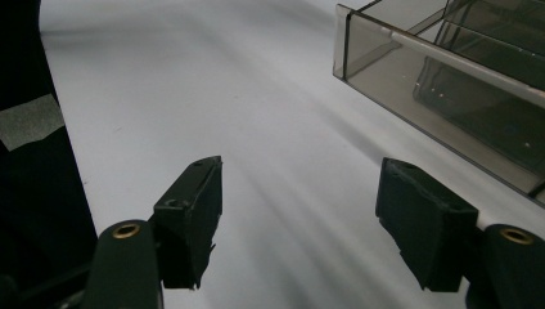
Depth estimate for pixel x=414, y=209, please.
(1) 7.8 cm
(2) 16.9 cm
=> 1
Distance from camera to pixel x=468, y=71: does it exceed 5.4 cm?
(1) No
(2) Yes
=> 2
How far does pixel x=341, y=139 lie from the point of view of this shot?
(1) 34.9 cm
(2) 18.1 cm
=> 2
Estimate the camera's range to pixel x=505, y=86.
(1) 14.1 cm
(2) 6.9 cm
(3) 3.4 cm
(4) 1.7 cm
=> 2
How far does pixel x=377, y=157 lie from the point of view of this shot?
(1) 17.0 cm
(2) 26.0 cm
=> 1
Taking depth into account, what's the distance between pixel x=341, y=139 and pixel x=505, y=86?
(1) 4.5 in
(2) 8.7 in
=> 1
